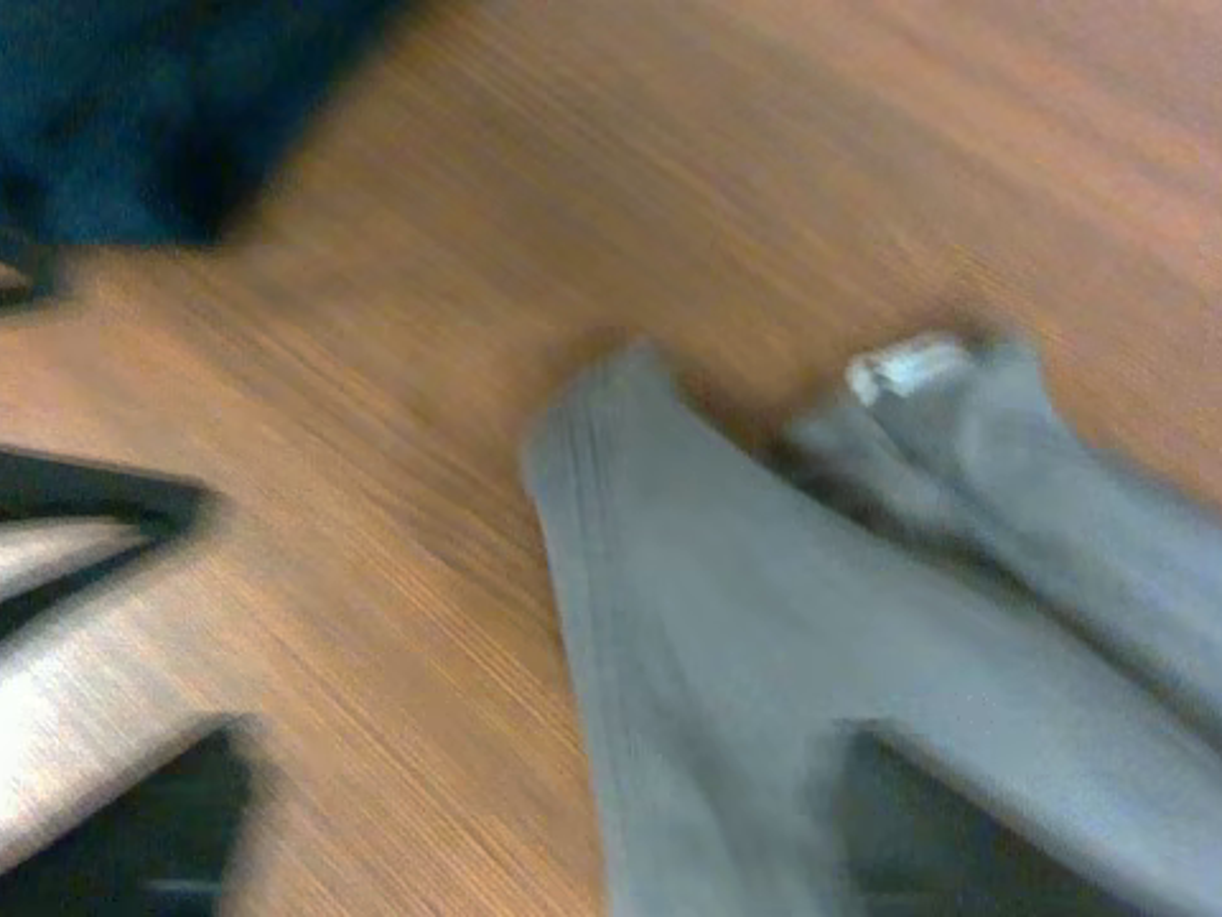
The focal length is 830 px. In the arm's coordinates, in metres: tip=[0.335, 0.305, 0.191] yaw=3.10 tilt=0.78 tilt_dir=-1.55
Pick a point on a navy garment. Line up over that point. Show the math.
Navy garment: at (103, 115)
Where the gripper would land: (578, 761)
Offset right in the image ≈ -0.198 m
Offset up in the image ≈ 0.256 m
Image right, in the arm's axes = (cos(yaw), sin(yaw)) = (cos(3.10), sin(3.10)) = (-0.999, 0.042)
Image up, in the arm's axes = (-sin(yaw), cos(yaw)) = (-0.042, -0.999)
Move = offset right * image right + offset up * image up = -0.198 * (-0.999, 0.042) + 0.256 * (-0.042, -0.999) = (0.187, -0.264) m
New position = tip + move = (0.335, 0.305) + (0.187, -0.264) = (0.522, 0.041) m
Distance to move = sqrt(0.187^2 + (-0.264)^2) = 0.324 m
Lined up to begin with (within 0.02 m)? 0.324 >= 0.02, so no
